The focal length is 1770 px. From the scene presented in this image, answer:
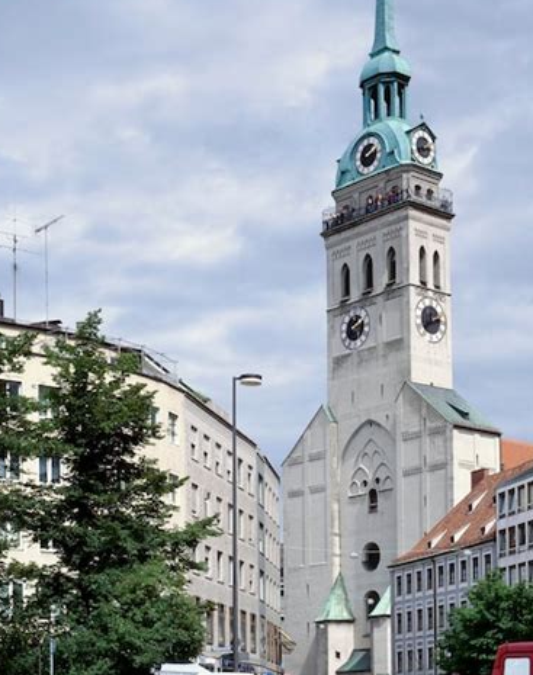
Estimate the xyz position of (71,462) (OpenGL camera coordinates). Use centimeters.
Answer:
(-509, -327, -4646)

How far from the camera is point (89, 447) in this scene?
1824 inches

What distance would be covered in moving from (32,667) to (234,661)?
13761 millimetres

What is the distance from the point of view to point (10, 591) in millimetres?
45973

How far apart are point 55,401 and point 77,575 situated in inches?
180

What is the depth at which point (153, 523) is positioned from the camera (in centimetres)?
4669

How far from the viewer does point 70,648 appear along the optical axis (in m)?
44.0

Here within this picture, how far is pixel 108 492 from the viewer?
4590 cm

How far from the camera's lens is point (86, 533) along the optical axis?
45207 millimetres

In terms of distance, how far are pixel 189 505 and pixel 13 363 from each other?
3663 cm

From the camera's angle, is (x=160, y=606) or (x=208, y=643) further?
(x=208, y=643)

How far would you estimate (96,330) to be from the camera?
4901 centimetres

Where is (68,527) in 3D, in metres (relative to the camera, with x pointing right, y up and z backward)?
(-5.06, -4.88, -45.55)

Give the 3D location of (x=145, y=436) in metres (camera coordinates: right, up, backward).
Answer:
(-3.18, -2.61, -46.84)

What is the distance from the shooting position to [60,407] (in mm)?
46711

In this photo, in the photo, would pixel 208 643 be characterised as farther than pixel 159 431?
Yes

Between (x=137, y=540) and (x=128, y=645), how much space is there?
279cm

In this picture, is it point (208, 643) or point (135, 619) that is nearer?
point (135, 619)

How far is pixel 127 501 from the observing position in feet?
151

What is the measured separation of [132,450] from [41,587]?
14.3 feet

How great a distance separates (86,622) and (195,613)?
3.00 meters
